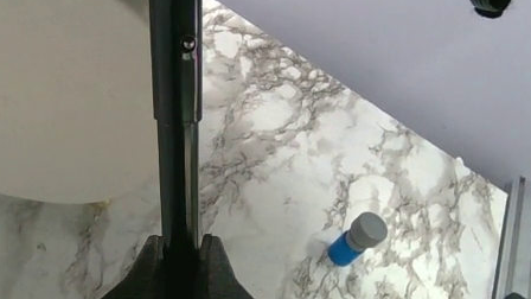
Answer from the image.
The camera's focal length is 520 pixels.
Would pulling the black shaft seen at (174, 70) to the left bring it closer to the centre of the photo?
=> no
Suppose the image is mirrored across its vertical midline. Is the black shaft seen at (174, 70) then right or left of centre?
=> right
